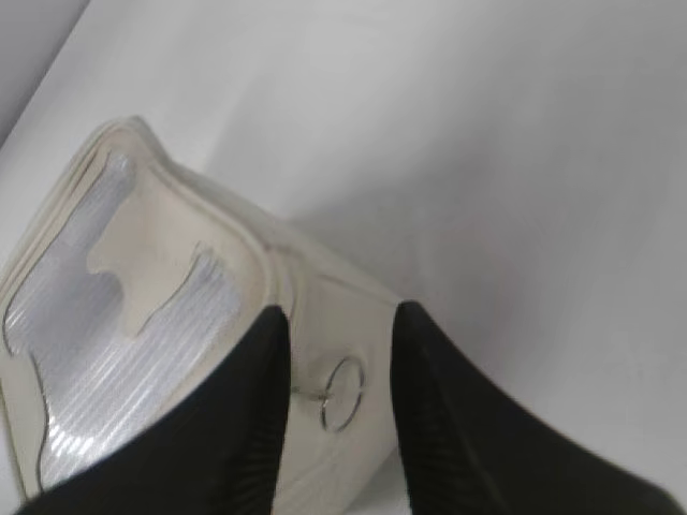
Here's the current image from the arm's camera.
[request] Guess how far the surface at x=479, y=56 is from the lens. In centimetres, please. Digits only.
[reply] 31.0
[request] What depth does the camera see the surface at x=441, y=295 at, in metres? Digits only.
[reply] 0.272
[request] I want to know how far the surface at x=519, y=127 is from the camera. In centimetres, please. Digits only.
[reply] 28.5
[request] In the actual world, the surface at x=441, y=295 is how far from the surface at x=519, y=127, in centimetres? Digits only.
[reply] 10.1
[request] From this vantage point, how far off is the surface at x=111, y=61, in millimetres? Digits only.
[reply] 505
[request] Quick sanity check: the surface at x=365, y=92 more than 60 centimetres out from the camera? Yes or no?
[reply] no
